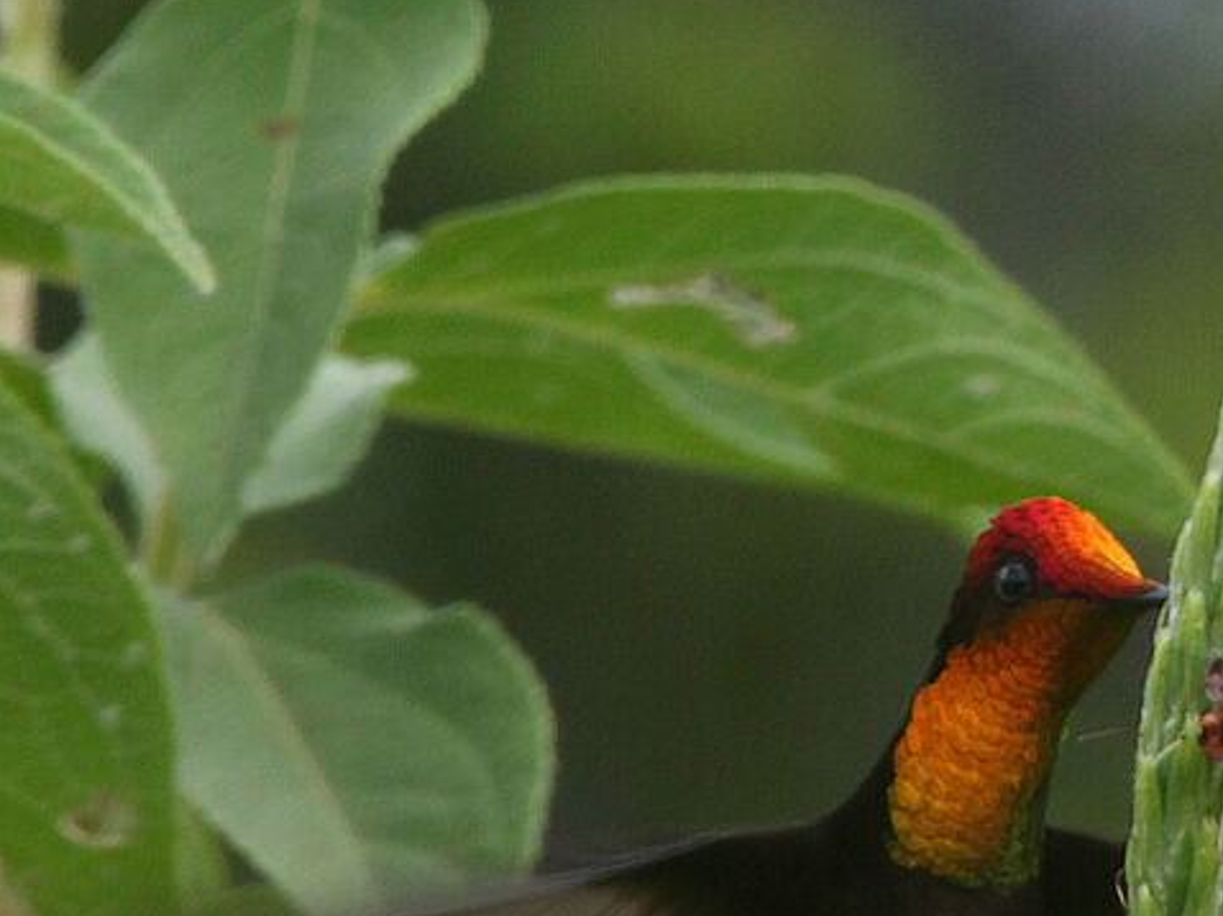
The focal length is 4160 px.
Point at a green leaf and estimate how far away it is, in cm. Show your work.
Position in the image: (763, 344)
Edge pixels: (377, 280), (1180, 469)
Apparent size = √((1180 - 377)² + (469 - 280)²) = 825 px
True size ≈ 7.5 cm
Depth = focal length × true size / apparent size = 4160 × 7.5 / 825 = 37.8 cm
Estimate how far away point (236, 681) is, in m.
0.372
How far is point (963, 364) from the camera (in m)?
0.373
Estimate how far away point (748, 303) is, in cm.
37.9
